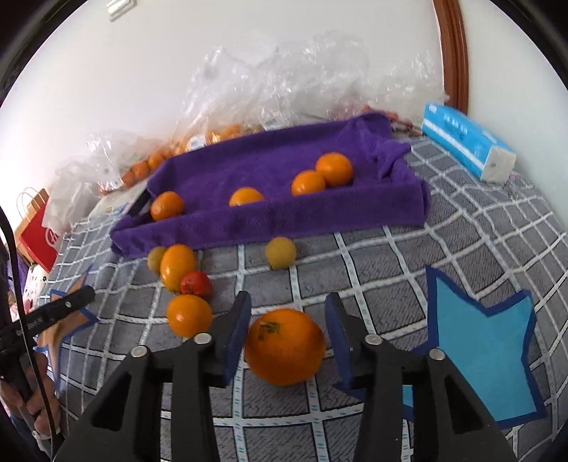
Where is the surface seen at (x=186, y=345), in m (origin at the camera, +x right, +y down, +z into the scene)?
(-0.037, 0.038, 0.068)

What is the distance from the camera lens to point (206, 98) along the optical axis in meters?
0.350

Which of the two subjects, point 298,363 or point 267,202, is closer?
point 298,363

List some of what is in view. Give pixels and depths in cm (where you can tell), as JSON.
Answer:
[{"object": "plain white wall", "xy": [149, 81], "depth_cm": 33.6}, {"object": "light switch", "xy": [119, 5]}]

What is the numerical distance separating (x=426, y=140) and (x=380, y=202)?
21.5 centimetres

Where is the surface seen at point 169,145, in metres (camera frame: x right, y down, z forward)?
(-0.267, -0.218, 0.407)

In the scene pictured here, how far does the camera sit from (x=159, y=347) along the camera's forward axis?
5.05 inches

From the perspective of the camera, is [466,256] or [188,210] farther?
[188,210]

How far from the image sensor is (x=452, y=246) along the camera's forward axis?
5.62 inches

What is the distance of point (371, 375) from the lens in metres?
0.061

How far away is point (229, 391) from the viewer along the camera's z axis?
102 millimetres

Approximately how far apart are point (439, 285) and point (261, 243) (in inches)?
5.82

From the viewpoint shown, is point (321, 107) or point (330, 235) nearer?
point (330, 235)

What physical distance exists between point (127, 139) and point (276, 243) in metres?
0.413

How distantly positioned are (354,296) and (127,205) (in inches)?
15.43

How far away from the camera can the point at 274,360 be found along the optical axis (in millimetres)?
88

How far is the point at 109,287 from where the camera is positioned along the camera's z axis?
18.0 cm

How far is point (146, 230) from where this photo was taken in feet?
0.599
